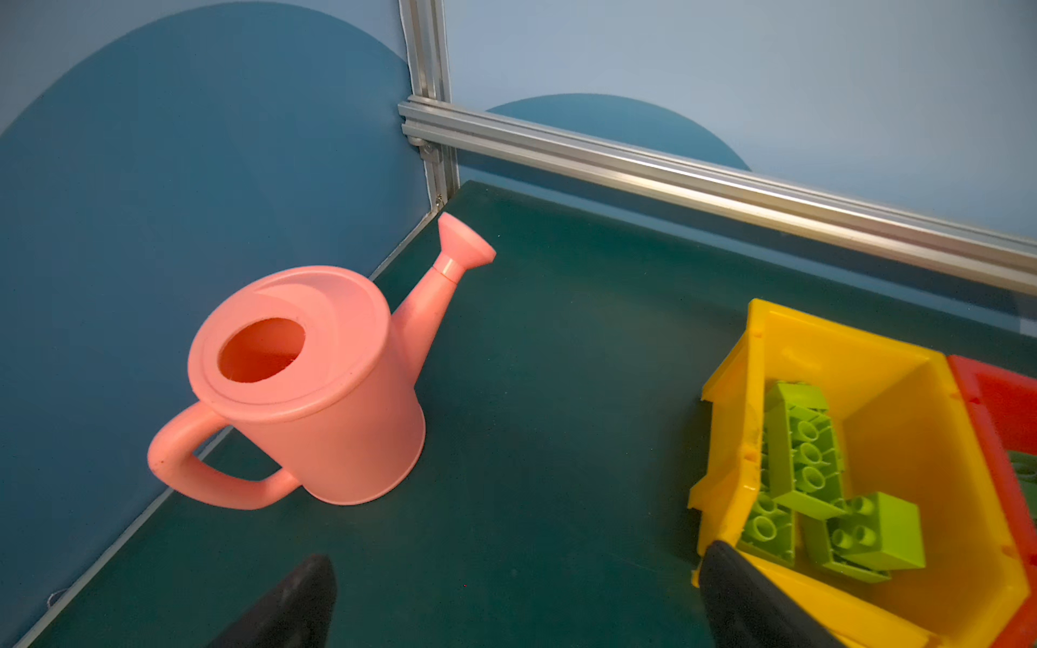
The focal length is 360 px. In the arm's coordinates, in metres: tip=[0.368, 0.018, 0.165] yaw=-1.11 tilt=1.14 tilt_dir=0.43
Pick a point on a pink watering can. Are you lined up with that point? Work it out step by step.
Pink watering can: pixel (315, 386)
Spot straight below the gripper: (497, 596)
Offset right in the picture ≈ -0.086 m
Offset up in the picture ≈ 0.064 m
Picture right, in the arm's axes = (cos(yaw), sin(yaw)) = (cos(-1.11), sin(-1.11)) = (0.445, -0.896)
Picture up, in the arm's axes = (-sin(yaw), cos(yaw)) = (0.896, 0.445)
Move = offset right × picture right + offset up × picture up = -0.086 × (0.445, -0.896) + 0.064 × (0.896, 0.445) = (0.019, 0.106) m
Goal = tip + move = (0.368, 0.018) + (0.019, 0.106) = (0.387, 0.124) m
Distance to move = √(0.019² + 0.106²) = 0.108 m
Lined up (within 0.02 m)? 0.108 ≥ 0.02, so no
